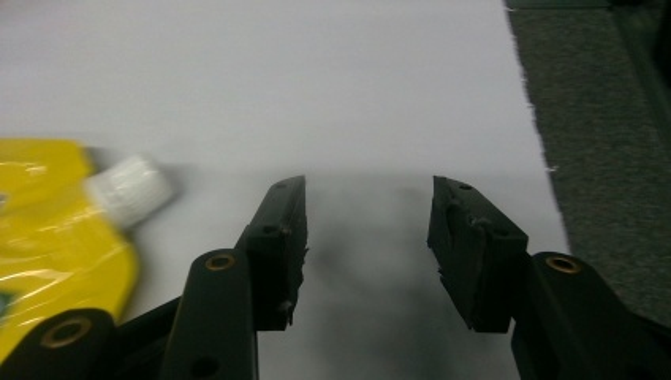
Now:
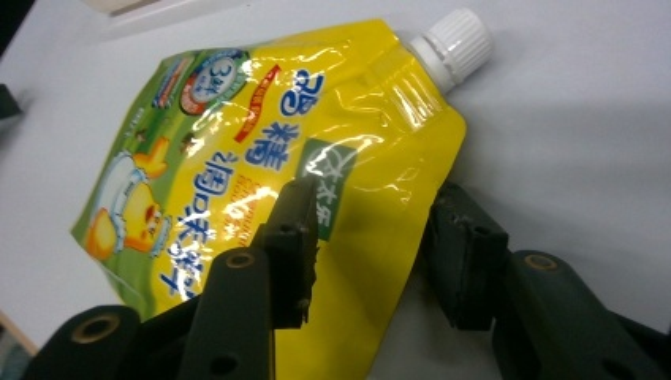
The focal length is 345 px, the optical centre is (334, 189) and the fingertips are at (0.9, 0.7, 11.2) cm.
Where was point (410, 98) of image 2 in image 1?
[88, 237]
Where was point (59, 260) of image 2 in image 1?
out of view
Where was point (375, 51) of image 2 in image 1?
[64, 176]
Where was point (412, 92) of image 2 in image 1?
[89, 232]
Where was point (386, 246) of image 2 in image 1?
out of view
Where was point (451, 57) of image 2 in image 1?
[129, 199]
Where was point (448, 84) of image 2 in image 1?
[131, 221]
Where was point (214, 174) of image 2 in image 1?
out of view
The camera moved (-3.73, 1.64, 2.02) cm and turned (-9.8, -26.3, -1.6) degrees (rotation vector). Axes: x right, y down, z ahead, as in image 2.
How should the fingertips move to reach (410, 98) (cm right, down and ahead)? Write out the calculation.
In image 1: (88, 237)
Lens distortion: small
Corrected for the turn = (88, 237) rotated by (9.8, 26.3, 1.6) degrees = (279, 170)
Disparity in x = 279 - 410 = -131 px
Pixels from centre = 279 - 334 = -55 px
Depth = (focal length * move right - pixels from centre * move ahead) / disparity = (345 * (-3.73) - (-55) * 2.02) / (-131) = (-1286.85 - (-111.1)) / (-131) = -1175.75 / (-131) = 9.0 cm
Right of the camera = (x - centre x) * depth / focal length = (410 - 334) * 9.0 / 345 = 2.0 cm
Down from the camera = (y - centre y) * depth / focal length = (98 - 189) * 9.0 / 345 = -2.4 cm
From the fingertips = (right, down, depth) - fingertips = (2.0, -2.4, 9.0) - (0.9, 0.7, 11.2) = (1.1, -3.1, -2.2) cm
Would closing now pinch that exact spot? no
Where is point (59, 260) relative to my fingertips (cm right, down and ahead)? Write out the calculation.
In image 1: out of view, so can't triangulate
Depth: about 22.7 cm
Right of the camera: about -18.3 cm
Down from the camera: about 4.7 cm
From the fingertips = (right, down, depth) - fingertips = (-18.3, 4.7, 22.7) - (0.9, 0.7, 11.2) = (-19.2, 4.0, 11.5) cm
Would closing now pinch that exact spot? no
